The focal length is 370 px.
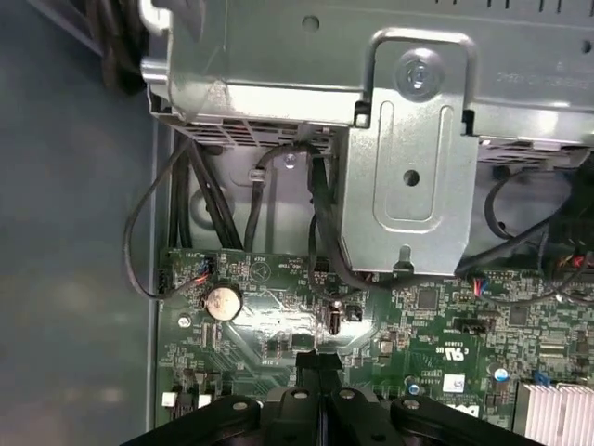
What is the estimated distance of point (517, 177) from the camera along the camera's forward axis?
9.24 inches

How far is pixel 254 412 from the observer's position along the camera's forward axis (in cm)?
10.7

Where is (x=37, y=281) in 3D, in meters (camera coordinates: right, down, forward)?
(-0.084, 0.017, 0.118)

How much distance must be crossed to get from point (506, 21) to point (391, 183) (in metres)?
0.071

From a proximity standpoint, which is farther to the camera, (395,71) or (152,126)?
(152,126)

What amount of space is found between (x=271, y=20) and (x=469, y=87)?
75mm

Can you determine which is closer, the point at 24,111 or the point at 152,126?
the point at 24,111

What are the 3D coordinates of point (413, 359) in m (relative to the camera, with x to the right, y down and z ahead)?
(0.073, 0.082, 0.229)

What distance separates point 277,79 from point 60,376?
0.437 ft

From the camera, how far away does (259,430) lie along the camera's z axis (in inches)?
4.17

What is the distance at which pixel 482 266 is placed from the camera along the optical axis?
0.227m

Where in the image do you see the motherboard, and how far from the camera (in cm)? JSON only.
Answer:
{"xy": [408, 329], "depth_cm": 22.7}

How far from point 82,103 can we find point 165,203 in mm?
97

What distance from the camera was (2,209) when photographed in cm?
10.2

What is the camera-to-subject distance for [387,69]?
0.129 metres

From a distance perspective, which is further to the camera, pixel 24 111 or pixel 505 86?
pixel 505 86

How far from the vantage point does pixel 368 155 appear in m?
0.135

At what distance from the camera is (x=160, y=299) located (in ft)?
0.662
